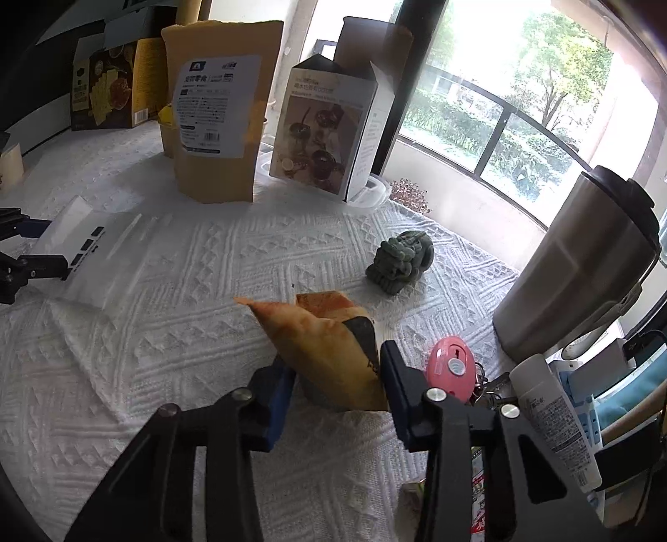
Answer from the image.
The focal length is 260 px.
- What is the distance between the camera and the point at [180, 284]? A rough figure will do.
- approx. 15cm
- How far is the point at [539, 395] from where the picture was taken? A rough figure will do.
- approx. 12cm
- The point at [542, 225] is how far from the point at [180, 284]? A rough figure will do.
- approx. 219cm
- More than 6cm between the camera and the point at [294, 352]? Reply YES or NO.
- YES
